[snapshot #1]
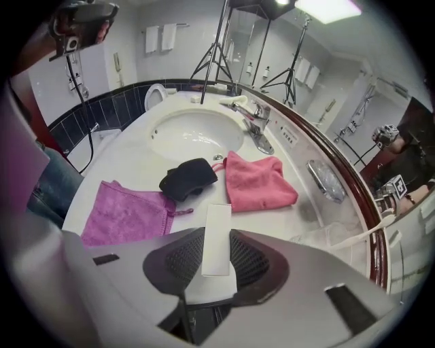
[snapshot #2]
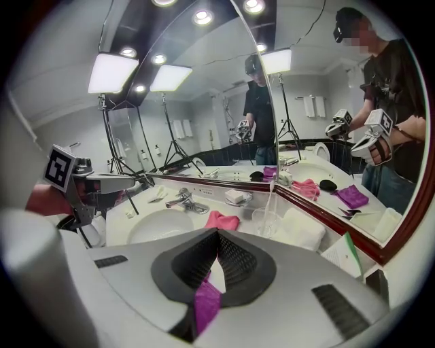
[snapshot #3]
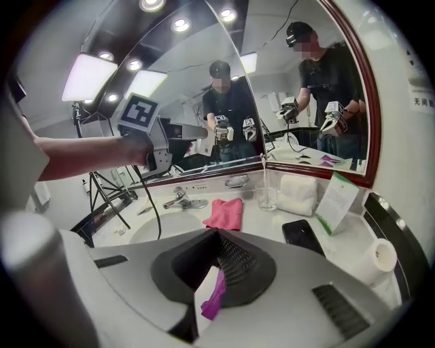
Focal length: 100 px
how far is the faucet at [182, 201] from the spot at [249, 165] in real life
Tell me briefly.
~0.381 metres
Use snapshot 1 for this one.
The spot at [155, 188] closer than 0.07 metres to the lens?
no
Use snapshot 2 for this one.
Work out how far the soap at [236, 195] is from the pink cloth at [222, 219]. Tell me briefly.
Just about 0.115 metres.
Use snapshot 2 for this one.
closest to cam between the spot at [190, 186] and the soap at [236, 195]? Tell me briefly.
That would be the soap at [236, 195].
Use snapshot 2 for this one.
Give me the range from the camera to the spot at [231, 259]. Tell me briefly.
The camera is 0.078 metres from the spot at [231, 259].
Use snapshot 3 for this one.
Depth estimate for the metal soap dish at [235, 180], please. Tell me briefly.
0.455 metres from the camera.
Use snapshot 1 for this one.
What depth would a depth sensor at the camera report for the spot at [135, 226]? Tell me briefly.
Depth: 0.116 metres.
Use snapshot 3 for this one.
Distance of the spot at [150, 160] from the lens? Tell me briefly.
0.182 metres or so.
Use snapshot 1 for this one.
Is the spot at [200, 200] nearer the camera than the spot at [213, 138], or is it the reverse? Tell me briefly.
The spot at [200, 200] is closer.
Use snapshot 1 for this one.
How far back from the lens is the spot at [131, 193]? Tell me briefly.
0.140 metres, roughly.
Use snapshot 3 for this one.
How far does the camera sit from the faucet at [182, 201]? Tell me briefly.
I'd estimate 0.511 metres.
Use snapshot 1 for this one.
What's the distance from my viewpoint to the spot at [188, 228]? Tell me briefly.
It's roughly 0.145 metres from the lens.
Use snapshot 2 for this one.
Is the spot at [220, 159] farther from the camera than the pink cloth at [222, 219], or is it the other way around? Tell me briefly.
The spot at [220, 159] sits farther back.
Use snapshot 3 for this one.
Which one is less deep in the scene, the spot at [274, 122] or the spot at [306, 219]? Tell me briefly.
That would be the spot at [306, 219].
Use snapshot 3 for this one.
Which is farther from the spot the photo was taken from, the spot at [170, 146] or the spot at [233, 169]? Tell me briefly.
Probably the spot at [233, 169].
